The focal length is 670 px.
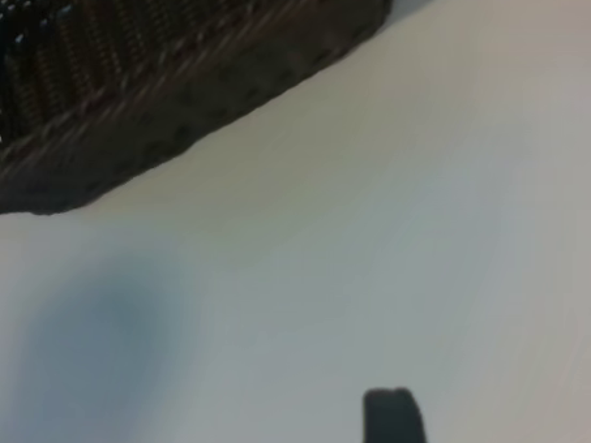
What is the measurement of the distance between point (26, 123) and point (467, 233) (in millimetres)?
329

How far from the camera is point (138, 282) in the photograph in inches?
16.54

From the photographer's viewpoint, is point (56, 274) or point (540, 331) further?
point (56, 274)

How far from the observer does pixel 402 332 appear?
0.342m

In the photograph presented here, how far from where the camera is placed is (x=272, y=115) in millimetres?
423

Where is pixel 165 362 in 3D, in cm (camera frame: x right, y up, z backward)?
(-7.7, -8.3, -39.2)

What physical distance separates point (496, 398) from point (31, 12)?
43.2 centimetres

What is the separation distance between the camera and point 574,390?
30.4cm

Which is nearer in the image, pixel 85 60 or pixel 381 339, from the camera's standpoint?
pixel 381 339

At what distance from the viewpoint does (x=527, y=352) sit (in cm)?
31.7

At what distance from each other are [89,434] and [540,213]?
28.1 centimetres

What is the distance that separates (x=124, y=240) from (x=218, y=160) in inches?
3.22

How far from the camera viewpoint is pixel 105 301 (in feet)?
1.395

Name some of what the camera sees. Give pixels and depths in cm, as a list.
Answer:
- basket (101, 48): 48.6 cm

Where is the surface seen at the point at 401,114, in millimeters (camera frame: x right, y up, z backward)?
(61, 62, -388)

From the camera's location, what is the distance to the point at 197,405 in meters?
0.373

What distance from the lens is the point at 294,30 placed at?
35.1 centimetres
